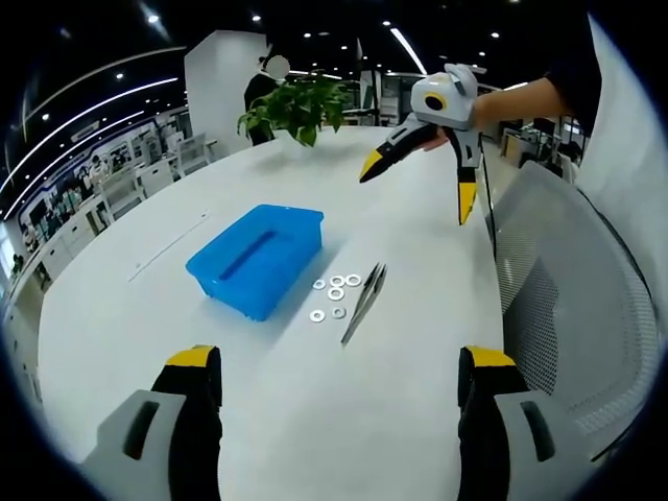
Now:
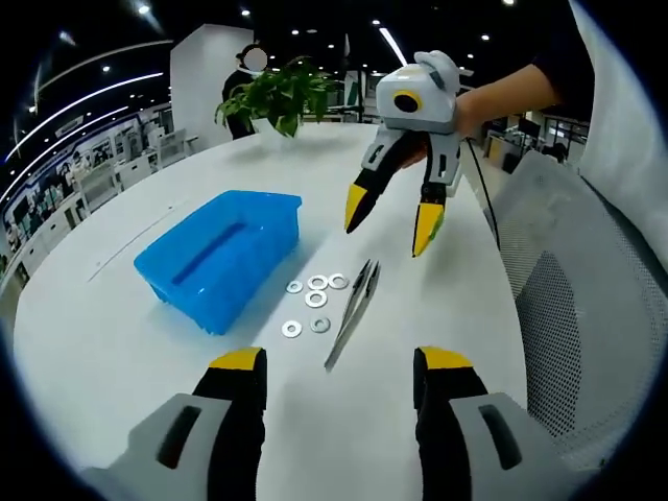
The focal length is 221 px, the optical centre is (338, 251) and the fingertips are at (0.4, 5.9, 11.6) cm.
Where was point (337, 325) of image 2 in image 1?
[351, 313]
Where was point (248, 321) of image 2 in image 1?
[283, 311]
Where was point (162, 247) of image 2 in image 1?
[210, 252]
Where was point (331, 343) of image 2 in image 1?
[345, 327]
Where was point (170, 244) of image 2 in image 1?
[216, 249]
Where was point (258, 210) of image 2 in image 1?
[287, 222]
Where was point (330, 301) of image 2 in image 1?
[346, 295]
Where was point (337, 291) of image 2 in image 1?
[352, 288]
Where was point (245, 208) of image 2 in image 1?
[276, 219]
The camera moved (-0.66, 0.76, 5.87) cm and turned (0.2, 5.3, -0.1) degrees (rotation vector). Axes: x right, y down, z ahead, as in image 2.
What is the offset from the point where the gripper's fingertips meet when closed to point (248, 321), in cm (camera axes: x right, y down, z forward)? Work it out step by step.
Same point in image 1: (283, 311)
Lens distortion: too large to triangulate
Estimated depth ≈ 17.1 cm
Right of the camera ≈ -7.7 cm
Down from the camera ≈ 6.1 cm
From the fingertips = (right, down, depth) - fingertips = (-7.7, 6.1, 17.1) - (0.4, 5.9, 11.6) = (-8.1, 0.2, 5.5) cm
Between the fingers? no
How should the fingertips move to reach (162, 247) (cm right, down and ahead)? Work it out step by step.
Same point in image 1: (210, 252)
Lens distortion: too large to triangulate
Estimated depth ≈ 18.2 cm
Right of the camera ≈ -19.1 cm
Down from the camera ≈ -0.4 cm
From the fingertips = (right, down, depth) - fingertips = (-19.1, -0.4, 18.2) - (0.4, 5.9, 11.6) = (-19.5, -6.3, 6.6) cm
Between the fingers? no
